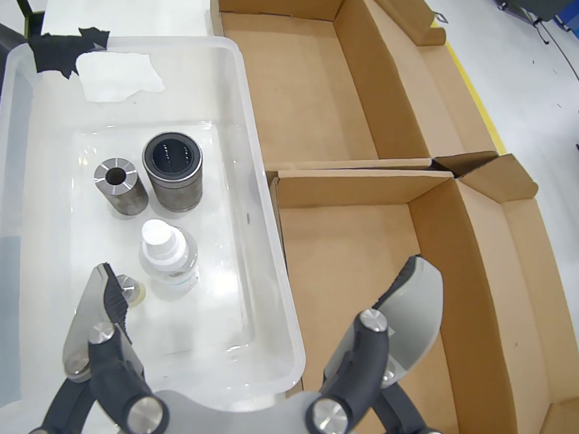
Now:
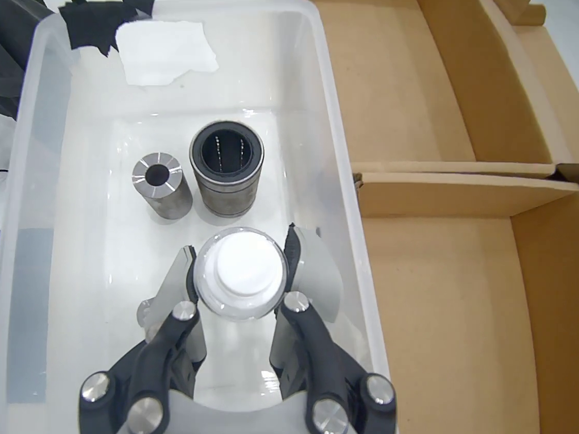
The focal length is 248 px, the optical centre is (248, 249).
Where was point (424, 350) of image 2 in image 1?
[344, 308]
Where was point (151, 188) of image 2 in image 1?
[111, 187]
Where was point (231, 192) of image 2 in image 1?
[178, 188]
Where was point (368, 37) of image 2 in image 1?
[292, 61]
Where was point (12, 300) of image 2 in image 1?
[0, 274]
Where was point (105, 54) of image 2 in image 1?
[67, 77]
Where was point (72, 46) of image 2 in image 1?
[38, 70]
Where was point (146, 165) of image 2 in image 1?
[105, 168]
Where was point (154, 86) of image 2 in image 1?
[110, 102]
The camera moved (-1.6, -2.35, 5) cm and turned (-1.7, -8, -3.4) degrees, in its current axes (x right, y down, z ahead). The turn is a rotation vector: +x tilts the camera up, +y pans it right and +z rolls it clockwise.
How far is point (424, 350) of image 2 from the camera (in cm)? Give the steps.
In image 1: (344, 308)
Lens distortion: too large to triangulate
Depth by eye ≈ 21.0 cm
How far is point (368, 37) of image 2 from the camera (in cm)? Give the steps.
In image 1: (292, 61)
Lens distortion: too large to triangulate
Depth by eye ≈ 27.7 cm
